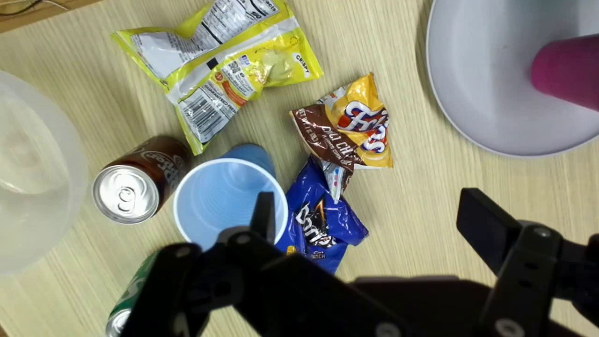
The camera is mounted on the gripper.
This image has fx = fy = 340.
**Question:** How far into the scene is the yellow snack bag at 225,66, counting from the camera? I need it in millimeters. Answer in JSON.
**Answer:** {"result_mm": 317}

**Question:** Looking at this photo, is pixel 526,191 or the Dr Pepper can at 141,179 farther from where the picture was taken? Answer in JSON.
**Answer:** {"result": "pixel 526,191"}

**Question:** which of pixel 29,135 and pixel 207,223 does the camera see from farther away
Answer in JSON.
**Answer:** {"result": "pixel 29,135"}

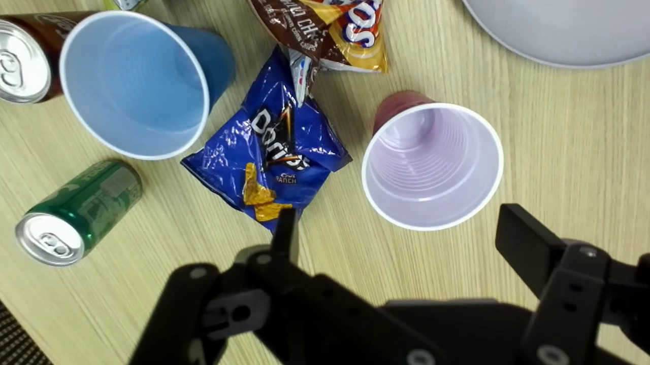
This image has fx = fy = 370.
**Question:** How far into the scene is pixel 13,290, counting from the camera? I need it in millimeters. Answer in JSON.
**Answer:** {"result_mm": 466}

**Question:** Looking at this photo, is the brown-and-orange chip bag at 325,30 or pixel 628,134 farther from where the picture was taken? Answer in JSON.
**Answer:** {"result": "pixel 628,134"}

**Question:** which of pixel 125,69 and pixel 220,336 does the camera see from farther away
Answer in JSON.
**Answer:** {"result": "pixel 125,69"}

